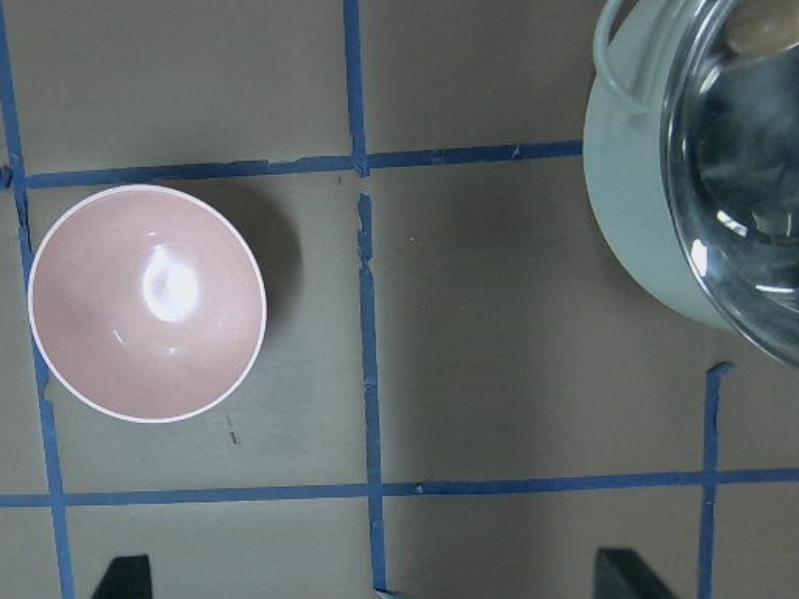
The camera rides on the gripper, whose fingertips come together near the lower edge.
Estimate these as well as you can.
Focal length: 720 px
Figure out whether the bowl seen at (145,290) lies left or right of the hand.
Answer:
left
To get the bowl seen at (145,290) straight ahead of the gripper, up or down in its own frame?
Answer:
up
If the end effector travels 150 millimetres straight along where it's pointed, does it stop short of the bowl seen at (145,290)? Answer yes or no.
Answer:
yes
